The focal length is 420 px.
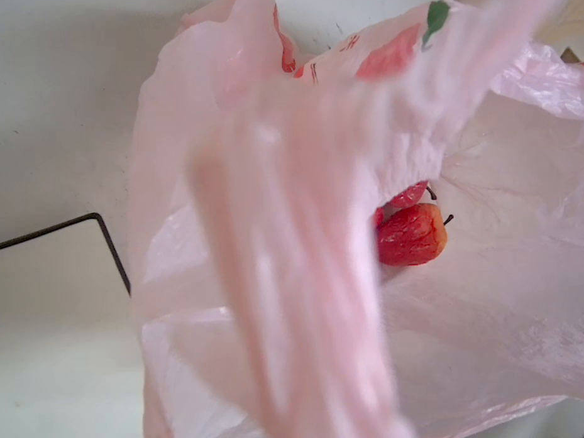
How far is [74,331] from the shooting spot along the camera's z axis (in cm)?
22.9

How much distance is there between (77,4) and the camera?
12.23 inches

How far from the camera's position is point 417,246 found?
37.7cm

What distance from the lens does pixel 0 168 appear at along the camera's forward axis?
0.808 ft

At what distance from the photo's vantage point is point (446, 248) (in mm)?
381

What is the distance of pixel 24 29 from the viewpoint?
283mm

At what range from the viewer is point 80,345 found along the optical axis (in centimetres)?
22.9

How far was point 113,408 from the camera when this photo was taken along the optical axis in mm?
226

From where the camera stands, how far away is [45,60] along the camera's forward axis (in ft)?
0.93
